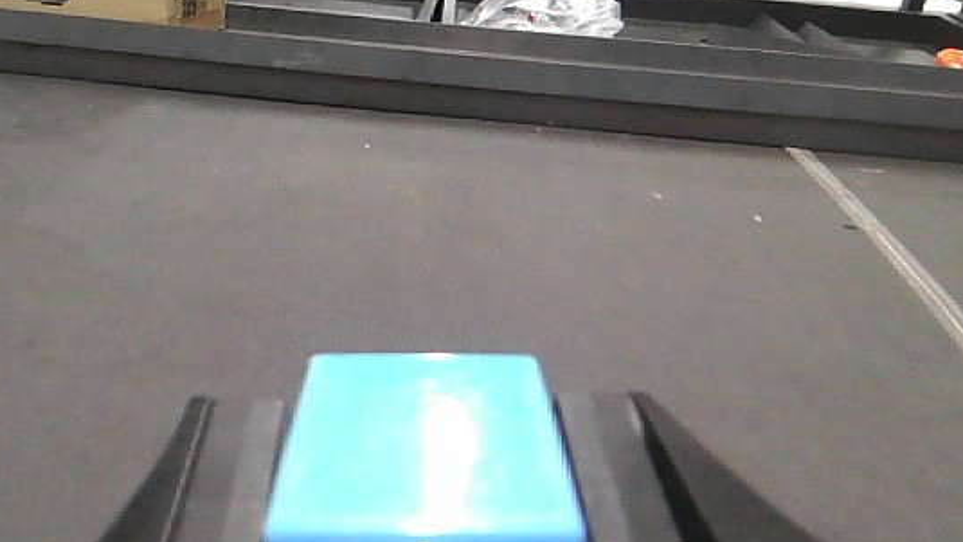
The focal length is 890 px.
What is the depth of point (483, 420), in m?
0.103
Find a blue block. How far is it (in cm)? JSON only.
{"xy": [425, 449], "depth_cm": 9.7}
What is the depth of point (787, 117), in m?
0.997
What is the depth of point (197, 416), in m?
0.107
